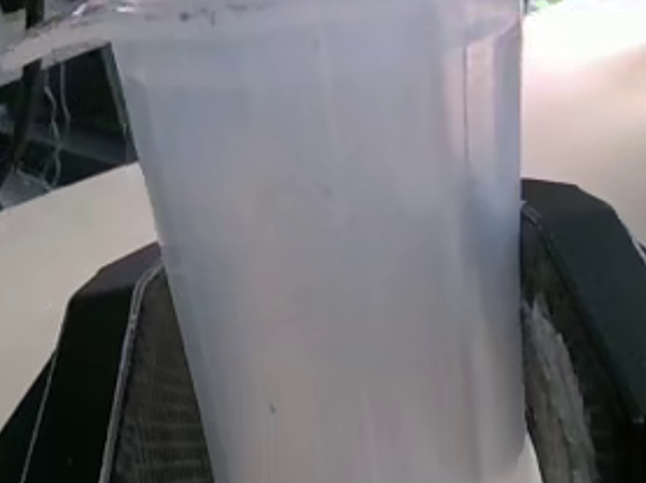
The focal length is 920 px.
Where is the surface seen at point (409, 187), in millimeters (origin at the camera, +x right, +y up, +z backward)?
(7, 4, -74)

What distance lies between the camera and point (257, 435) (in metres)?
0.09

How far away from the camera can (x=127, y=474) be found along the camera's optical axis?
65 mm

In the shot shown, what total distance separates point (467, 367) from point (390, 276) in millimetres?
12

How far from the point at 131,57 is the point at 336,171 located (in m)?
0.02

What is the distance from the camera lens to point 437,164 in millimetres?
74

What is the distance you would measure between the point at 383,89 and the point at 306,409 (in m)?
0.03

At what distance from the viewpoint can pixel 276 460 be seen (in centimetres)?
8.7

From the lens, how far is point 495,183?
7.9 cm

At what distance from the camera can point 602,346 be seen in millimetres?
66

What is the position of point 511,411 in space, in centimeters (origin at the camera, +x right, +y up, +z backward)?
(1.8, -1.6, -8.9)

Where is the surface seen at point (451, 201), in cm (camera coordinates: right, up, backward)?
(1.0, 0.3, -7.6)

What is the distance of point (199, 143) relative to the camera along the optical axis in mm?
73

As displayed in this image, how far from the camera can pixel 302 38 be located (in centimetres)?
6.7

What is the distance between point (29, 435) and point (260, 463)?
0.03 m

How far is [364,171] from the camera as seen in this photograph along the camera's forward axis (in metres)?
0.07

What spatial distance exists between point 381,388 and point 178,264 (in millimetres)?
21
